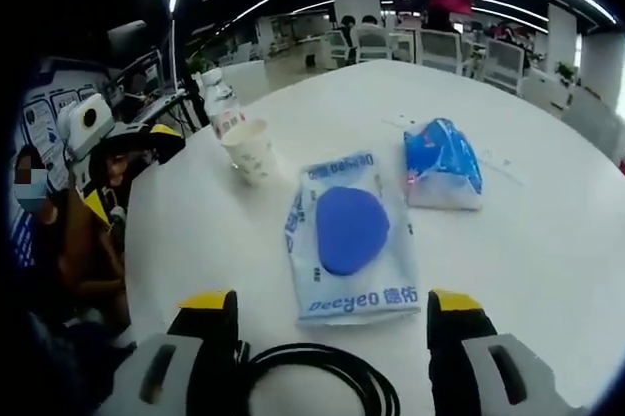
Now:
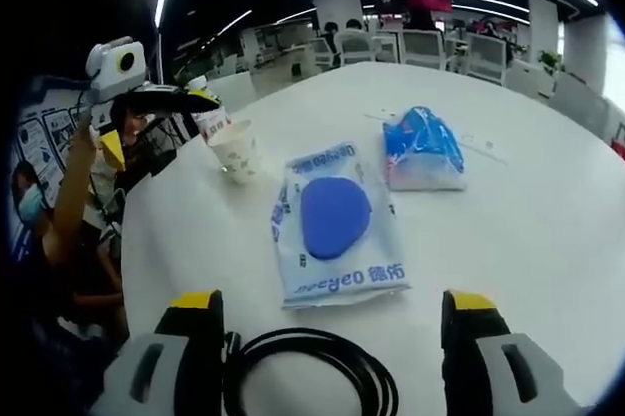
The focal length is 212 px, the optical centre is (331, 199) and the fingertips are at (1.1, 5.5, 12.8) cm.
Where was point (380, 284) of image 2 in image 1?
[394, 307]
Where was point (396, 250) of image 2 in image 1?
[412, 272]
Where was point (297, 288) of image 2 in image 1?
[311, 304]
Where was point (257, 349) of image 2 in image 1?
[268, 359]
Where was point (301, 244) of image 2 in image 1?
[316, 257]
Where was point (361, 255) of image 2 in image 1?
[377, 275]
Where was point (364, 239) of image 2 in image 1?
[380, 258]
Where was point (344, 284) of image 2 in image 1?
[359, 304]
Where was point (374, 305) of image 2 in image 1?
[386, 326]
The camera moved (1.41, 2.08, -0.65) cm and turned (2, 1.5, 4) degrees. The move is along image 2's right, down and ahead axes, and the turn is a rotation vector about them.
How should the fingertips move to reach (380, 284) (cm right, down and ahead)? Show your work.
Same point in image 1: (394, 307)
Lens distortion: too large to triangulate
Estimated depth ≈ 14.8 cm
Right of the camera ≈ 3.7 cm
Down from the camera ≈ 6.4 cm
Offset = (right, down, depth) - fingertips = (3.7, 6.4, 14.8) - (1.1, 5.5, 12.8) = (2.6, 0.9, 2.0) cm
Between the fingers? no
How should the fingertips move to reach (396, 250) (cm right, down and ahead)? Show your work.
Same point in image 1: (412, 272)
Lens distortion: too large to triangulate
Estimated depth ≈ 17.2 cm
Right of the camera ≈ 5.6 cm
Down from the camera ≈ 4.4 cm
Offset = (right, down, depth) - fingertips = (5.6, 4.4, 17.2) - (1.1, 5.5, 12.8) = (4.5, -1.1, 4.4) cm
Between the fingers? no
